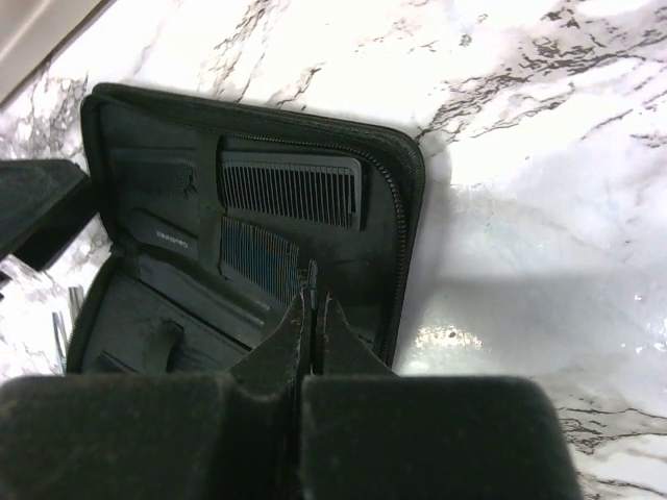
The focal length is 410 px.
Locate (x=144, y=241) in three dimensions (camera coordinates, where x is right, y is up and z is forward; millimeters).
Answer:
(-121, 7, 257)

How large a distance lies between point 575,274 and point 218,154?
0.160 metres

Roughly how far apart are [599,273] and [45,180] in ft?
0.751

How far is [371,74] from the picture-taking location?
0.160 meters

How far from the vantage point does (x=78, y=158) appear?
306 mm

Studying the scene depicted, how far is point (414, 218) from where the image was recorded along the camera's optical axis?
6.08 inches

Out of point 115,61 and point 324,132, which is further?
point 115,61

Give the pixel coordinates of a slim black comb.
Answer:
[313, 275]

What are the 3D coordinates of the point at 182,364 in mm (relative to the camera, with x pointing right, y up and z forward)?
(-92, -67, 245)

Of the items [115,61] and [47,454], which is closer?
[47,454]

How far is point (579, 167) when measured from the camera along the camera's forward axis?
12.6cm

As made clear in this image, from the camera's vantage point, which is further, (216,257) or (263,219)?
(216,257)

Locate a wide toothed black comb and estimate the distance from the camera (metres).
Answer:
[292, 194], 0.176 metres

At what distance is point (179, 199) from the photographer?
8.94 inches

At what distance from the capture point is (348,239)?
0.167 m

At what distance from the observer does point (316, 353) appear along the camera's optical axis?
3.68 inches

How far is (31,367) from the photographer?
0.446 metres

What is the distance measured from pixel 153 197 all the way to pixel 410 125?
0.163 meters

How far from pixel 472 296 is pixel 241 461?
0.404 feet
